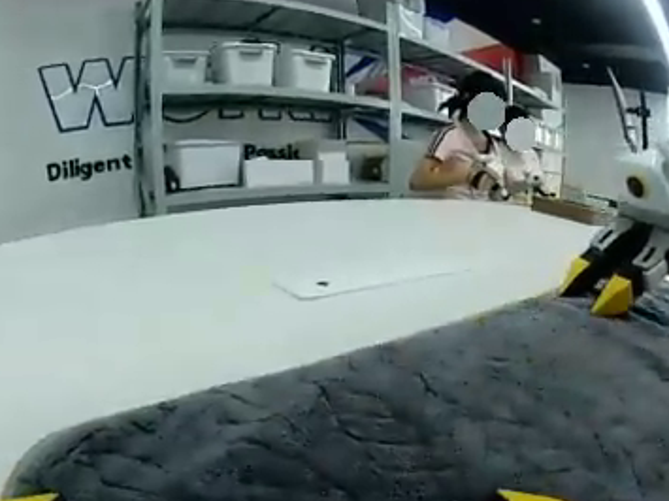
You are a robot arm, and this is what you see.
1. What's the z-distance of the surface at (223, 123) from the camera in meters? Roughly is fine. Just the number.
2.52
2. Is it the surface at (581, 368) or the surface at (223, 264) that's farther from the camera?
surface at (223, 264)
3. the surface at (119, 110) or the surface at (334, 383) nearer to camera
surface at (334, 383)
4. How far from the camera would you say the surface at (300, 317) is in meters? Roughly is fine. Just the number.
0.26
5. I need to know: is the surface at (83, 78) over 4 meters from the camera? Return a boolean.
false
